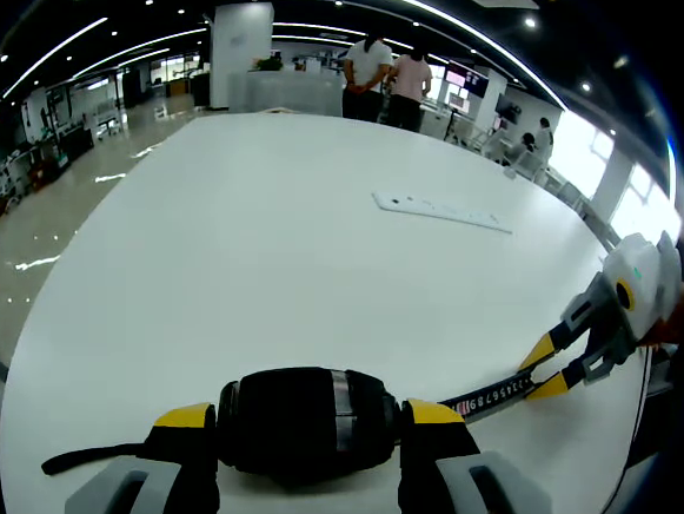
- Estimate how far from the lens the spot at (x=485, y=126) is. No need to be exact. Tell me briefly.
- Measured from the camera, the spot at (x=485, y=126) is 129 in away.
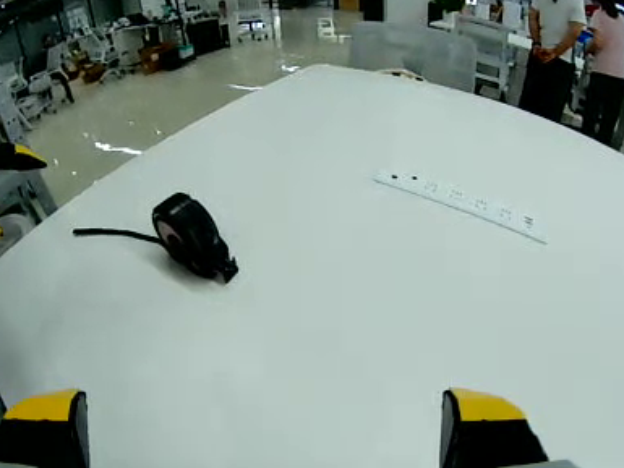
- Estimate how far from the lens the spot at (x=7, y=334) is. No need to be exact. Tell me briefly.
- Measured from the camera, the spot at (x=7, y=334) is 12 in away.
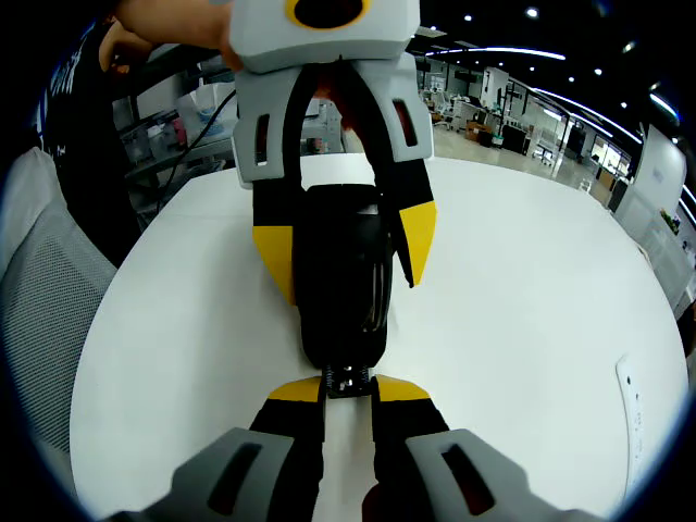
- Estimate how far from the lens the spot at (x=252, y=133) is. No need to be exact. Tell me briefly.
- Measured from the camera, the spot at (x=252, y=133) is 4 in away.
